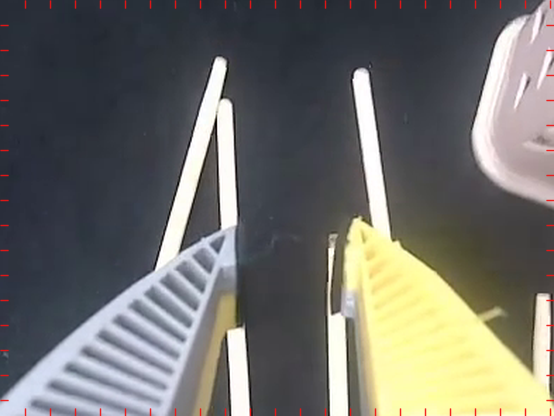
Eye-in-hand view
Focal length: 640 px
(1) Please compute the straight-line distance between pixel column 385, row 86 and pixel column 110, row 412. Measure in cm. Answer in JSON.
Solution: {"estimate_cm": 17.1}
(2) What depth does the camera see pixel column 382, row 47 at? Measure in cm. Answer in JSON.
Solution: {"estimate_cm": 23.4}
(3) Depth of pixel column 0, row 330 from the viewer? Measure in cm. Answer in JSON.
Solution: {"estimate_cm": 19.9}
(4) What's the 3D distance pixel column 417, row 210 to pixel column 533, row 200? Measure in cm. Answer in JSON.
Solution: {"estimate_cm": 4.2}
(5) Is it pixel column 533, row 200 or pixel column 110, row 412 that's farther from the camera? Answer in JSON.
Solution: {"estimate": "pixel column 533, row 200"}
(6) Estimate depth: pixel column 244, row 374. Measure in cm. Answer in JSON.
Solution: {"estimate_cm": 20.2}
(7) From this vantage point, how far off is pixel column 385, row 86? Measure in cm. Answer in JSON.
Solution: {"estimate_cm": 23.0}
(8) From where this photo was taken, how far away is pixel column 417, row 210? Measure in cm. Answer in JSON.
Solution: {"estimate_cm": 21.9}
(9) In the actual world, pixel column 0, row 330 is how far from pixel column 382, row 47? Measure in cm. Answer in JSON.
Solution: {"estimate_cm": 15.8}
